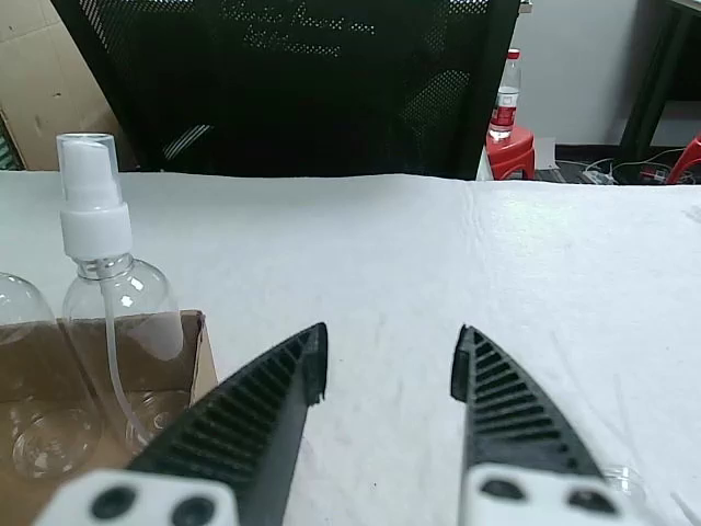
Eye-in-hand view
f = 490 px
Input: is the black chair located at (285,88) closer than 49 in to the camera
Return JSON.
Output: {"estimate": true}
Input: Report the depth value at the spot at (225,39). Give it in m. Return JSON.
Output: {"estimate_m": 0.497}
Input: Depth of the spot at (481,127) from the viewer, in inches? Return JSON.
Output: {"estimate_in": 21.5}
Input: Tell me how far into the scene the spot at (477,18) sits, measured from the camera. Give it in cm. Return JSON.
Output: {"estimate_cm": 44.7}
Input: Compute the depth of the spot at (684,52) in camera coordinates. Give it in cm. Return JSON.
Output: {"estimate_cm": 164.2}
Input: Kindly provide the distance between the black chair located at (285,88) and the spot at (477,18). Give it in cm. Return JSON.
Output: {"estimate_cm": 20.4}
